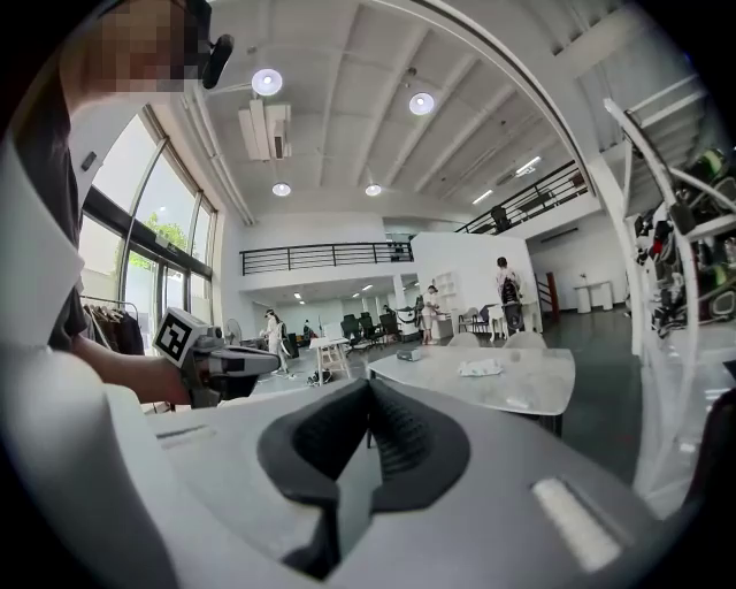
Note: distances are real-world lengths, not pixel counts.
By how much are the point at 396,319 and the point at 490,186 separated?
7.700 metres

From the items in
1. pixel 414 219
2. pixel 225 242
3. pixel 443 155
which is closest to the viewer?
pixel 225 242

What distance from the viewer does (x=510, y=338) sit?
1.110 metres

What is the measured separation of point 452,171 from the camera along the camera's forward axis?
6.089 m

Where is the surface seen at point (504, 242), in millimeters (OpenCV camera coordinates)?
(3232, -1221, 3440)

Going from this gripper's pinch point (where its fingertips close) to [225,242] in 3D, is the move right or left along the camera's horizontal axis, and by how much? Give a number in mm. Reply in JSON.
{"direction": "left", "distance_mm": 4108}

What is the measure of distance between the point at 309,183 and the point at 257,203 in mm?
2148

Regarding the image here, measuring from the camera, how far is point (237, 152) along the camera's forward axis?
11.222ft

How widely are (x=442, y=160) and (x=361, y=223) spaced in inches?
159.81

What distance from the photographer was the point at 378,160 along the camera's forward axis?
552.9 centimetres

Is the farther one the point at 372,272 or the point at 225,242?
the point at 372,272

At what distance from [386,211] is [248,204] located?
5.524 meters

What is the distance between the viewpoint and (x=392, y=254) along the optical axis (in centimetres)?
679.0

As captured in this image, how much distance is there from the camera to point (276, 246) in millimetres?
5511

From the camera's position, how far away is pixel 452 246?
492.4 cm

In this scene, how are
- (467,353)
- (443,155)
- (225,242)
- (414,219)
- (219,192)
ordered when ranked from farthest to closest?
(414,219)
(443,155)
(225,242)
(219,192)
(467,353)

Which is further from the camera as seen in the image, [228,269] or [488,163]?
[488,163]

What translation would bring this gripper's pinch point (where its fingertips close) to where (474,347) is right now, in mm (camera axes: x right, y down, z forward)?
(822, 371, 1082)

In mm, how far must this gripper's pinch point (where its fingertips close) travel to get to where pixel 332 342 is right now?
2886

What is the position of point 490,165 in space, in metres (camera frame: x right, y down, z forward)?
(5.068, -5.351, 5.359)

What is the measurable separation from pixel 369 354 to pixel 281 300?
468.6 cm

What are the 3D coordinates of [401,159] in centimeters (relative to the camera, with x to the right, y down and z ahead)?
(122.1, -496.6, 543.5)

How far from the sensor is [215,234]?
149.05 inches

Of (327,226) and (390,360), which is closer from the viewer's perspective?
(390,360)

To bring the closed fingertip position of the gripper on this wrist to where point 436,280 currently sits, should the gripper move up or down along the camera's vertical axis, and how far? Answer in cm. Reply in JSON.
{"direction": "up", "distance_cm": 49.2}

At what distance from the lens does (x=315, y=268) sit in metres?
5.714

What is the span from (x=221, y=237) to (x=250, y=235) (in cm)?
155.6
